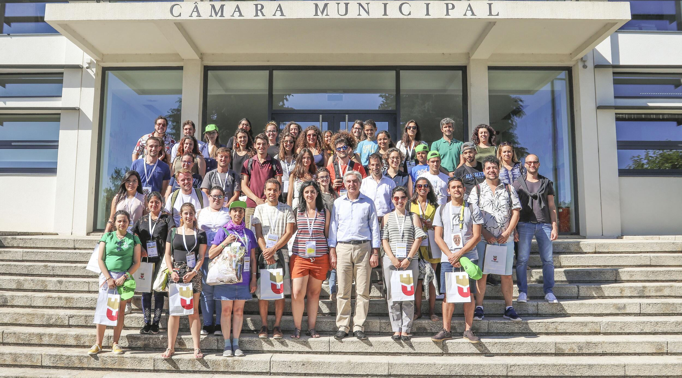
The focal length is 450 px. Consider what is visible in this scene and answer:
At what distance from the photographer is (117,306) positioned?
4.71 metres

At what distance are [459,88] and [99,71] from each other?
7148mm

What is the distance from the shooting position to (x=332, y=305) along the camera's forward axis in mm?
5449

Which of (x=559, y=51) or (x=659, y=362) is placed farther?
(x=559, y=51)

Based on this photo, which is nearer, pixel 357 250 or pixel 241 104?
pixel 357 250

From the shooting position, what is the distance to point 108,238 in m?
4.97

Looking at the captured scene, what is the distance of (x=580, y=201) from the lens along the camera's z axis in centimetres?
862

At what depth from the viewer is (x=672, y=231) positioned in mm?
8477

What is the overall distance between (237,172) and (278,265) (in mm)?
1700

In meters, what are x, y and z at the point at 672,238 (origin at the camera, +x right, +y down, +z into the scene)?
(5.71, 0.85, 7.83)

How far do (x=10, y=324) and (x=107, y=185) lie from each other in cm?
387

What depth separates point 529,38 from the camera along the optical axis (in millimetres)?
8164

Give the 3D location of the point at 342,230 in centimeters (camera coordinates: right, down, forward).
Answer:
(2, 46, 506)

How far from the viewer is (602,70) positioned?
8.75 m

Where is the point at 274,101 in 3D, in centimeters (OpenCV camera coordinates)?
(-134, -177, 916)

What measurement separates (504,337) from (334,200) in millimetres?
2438

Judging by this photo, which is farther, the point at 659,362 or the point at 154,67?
the point at 154,67

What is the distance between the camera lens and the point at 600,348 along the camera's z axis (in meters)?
4.87

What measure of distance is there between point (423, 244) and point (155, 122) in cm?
541

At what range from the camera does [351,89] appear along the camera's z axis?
9.16 m

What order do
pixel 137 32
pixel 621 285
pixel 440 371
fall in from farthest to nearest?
pixel 137 32 > pixel 621 285 > pixel 440 371

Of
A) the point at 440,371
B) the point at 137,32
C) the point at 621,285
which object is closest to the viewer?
the point at 440,371

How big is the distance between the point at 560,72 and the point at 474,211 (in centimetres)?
560
